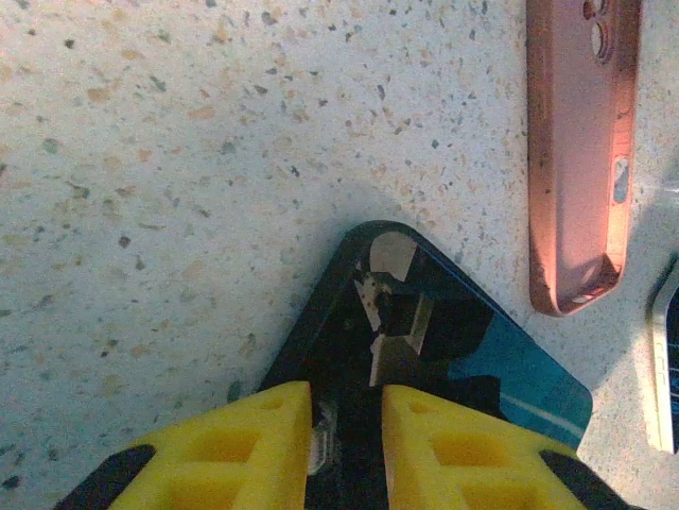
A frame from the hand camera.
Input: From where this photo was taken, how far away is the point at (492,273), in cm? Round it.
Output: 15 cm.
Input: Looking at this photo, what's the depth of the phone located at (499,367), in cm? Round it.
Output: 14 cm.
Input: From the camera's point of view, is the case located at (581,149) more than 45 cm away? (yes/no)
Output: No.
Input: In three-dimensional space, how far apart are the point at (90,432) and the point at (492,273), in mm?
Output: 132 mm.
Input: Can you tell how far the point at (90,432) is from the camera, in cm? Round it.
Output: 8 cm.
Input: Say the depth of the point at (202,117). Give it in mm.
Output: 85 mm.
